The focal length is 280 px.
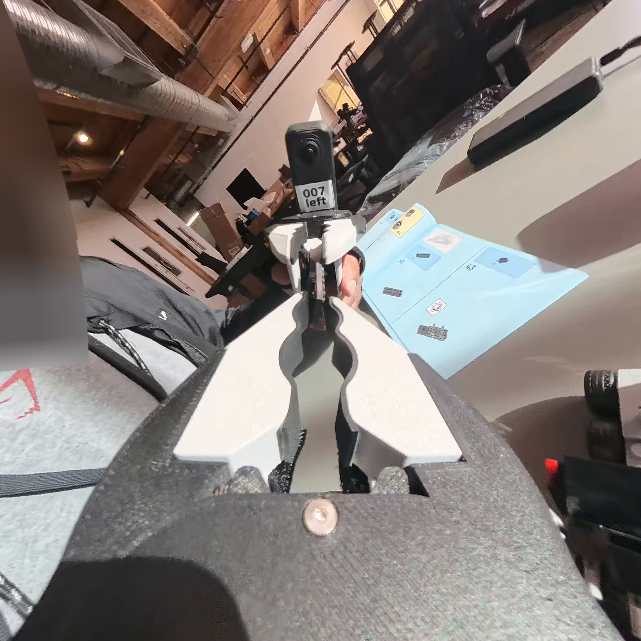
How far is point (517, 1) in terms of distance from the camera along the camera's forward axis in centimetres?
92.2

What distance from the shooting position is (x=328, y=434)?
0.844 ft

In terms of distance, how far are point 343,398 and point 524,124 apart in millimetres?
421

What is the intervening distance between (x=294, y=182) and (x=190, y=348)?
23.5cm

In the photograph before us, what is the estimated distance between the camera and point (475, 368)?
7.64 inches

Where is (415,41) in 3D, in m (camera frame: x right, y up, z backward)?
(0.346, 1.019, -1.046)

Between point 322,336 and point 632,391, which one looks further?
point 322,336

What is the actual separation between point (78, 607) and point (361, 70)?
5.259 feet

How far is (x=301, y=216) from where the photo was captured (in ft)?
0.933

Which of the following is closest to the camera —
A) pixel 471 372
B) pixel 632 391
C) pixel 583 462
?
pixel 583 462

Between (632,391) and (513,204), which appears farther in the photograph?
(513,204)

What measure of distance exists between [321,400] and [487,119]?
510 millimetres

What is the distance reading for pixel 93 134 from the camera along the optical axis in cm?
427.0

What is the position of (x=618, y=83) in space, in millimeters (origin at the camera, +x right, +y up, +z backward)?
(293, 234, -281)

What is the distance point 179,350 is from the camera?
13.56 inches

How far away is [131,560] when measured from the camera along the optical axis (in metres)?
0.044

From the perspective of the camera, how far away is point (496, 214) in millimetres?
285
